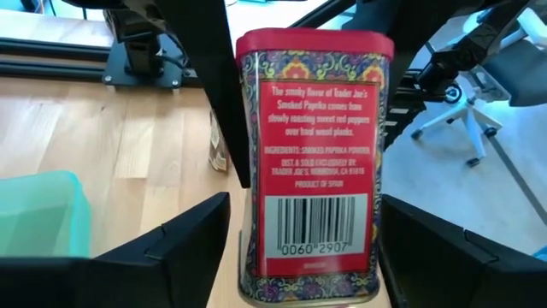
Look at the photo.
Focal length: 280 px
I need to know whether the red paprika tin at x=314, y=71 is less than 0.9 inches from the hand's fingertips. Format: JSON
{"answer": false}

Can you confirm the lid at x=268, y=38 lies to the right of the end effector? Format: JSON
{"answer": false}

